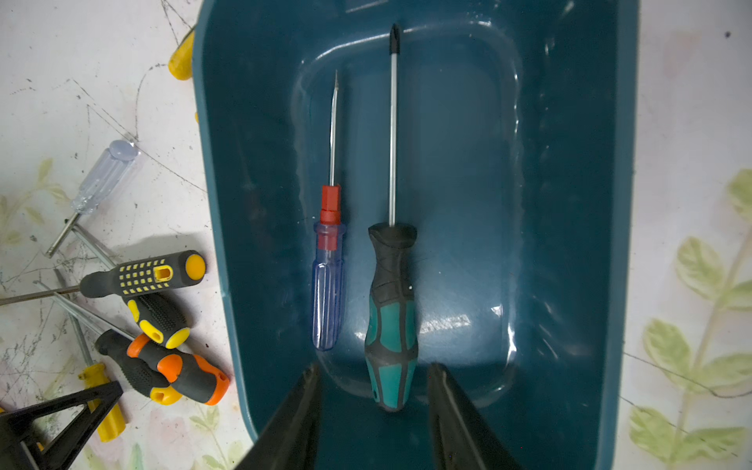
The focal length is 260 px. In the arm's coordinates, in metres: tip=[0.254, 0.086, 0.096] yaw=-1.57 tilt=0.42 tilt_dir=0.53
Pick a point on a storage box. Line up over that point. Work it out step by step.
Storage box: at (251, 204)
Where the gripper would land: (396, 316)
Offset right in the image ≈ -0.078 m
Offset up in the image ≈ 0.059 m
Image right, in the arm's axes = (cos(yaw), sin(yaw)) = (cos(-1.57), sin(-1.57)) = (0.001, -1.000)
Image up, in the arm's axes = (-sin(yaw), cos(yaw)) = (1.000, 0.001)
Move = offset right × image right + offset up × image up = -0.078 × (0.001, -1.000) + 0.059 × (1.000, 0.001) = (0.059, 0.078) m
Target = tip + move = (0.254, 0.086) + (0.059, 0.078) = (0.313, 0.164) m
Length of the move = √(0.059² + 0.078²) = 0.098 m
Lined up before the move (within 0.02 m)? 0.098 ≥ 0.02, so no
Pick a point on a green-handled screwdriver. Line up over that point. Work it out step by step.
Green-handled screwdriver: at (392, 310)
Where the gripper would land: (396, 316)
Offset right in the image ≈ -0.002 m
Offset up in the image ≈ 0.003 m
Image right, in the arm's axes = (cos(yaw), sin(yaw)) = (cos(-1.57), sin(-1.57)) = (0.001, -1.000)
Image up, in the arm's axes = (-sin(yaw), cos(yaw)) = (1.000, 0.001)
Move = offset right × image right + offset up × image up = -0.002 × (0.001, -1.000) + 0.003 × (1.000, 0.001) = (0.003, 0.002) m
Target = tip + move = (0.254, 0.086) + (0.003, 0.002) = (0.257, 0.088) m
Length of the move = √(0.003² + 0.002²) = 0.004 m
Lined up before the move (within 0.02 m)? 0.004 < 0.02, so yes
